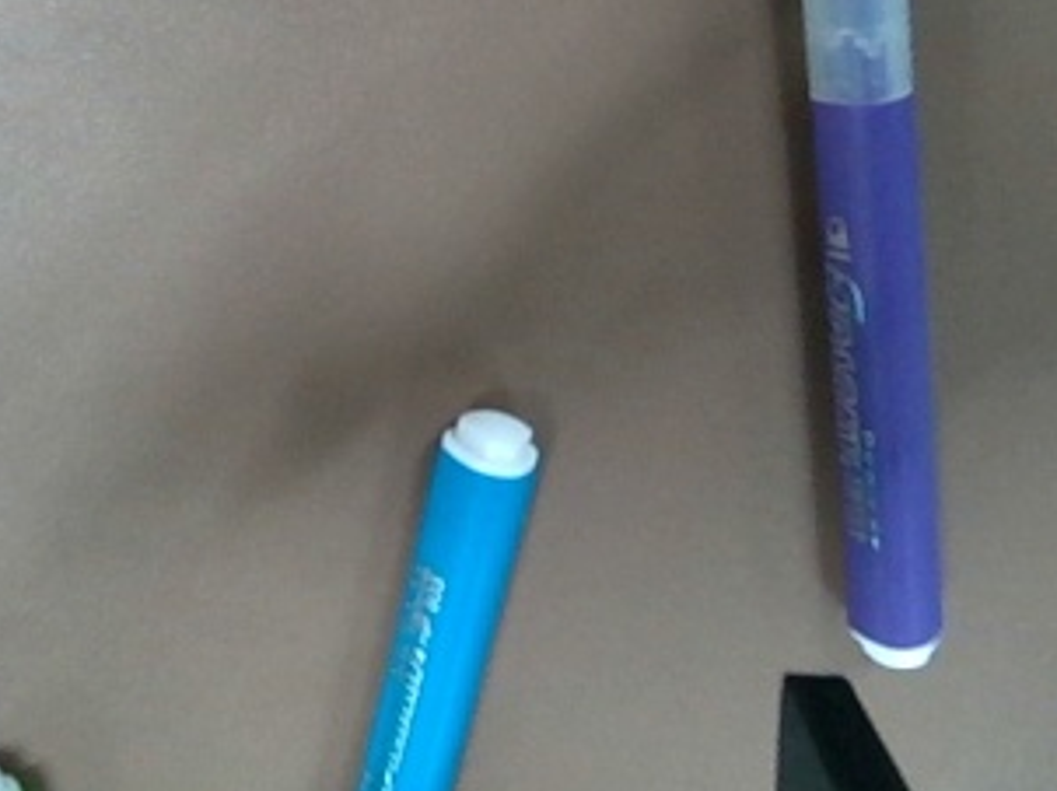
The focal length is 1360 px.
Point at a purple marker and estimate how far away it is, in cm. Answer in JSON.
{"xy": [880, 313], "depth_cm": 20.6}
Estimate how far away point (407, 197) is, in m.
0.208
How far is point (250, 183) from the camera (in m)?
0.205
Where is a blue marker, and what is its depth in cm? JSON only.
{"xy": [421, 715], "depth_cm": 21.9}
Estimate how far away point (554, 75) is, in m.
0.206
